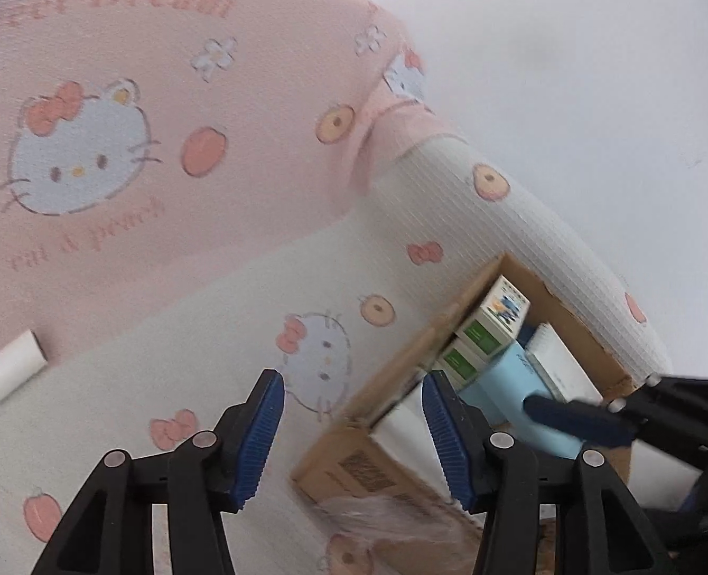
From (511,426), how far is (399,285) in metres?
0.287

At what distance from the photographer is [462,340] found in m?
0.325

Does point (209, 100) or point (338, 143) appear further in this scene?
point (338, 143)

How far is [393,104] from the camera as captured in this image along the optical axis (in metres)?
0.434

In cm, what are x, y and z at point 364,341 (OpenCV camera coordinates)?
(1.4, 7.3, 43.8)

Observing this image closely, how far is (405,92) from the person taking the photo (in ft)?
1.498

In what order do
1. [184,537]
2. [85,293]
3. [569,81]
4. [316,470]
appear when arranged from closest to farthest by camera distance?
[184,537], [316,470], [85,293], [569,81]

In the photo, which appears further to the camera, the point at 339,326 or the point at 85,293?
the point at 339,326

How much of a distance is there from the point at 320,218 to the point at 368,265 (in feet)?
0.371

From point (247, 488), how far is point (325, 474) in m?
0.168

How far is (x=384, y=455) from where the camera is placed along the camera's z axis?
15.7cm

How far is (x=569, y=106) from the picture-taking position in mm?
389

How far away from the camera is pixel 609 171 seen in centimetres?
37.8

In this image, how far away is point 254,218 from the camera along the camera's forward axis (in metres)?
0.455

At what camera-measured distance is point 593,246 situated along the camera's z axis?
40.3cm

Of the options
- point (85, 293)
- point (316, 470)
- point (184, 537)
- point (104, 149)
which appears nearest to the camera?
point (184, 537)

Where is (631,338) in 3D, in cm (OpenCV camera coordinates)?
(34.6, 6.2, 29.0)

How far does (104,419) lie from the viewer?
9.34 inches

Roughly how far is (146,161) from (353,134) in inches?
11.93

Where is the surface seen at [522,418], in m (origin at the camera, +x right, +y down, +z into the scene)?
(0.165, 0.128, 0.268)

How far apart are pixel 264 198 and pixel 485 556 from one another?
18.81 inches

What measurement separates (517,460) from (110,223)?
423mm

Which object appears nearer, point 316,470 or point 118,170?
point 316,470
